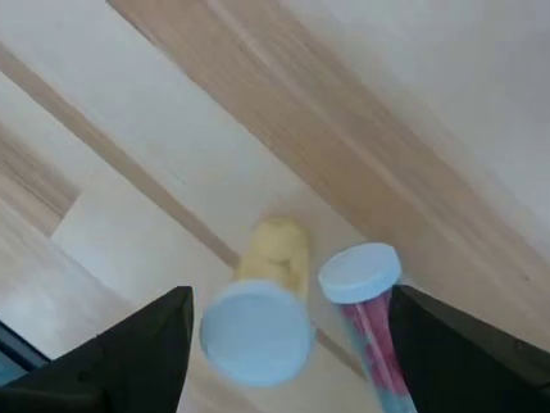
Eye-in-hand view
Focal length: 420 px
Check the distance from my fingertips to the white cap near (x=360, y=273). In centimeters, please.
approx. 3.1 cm
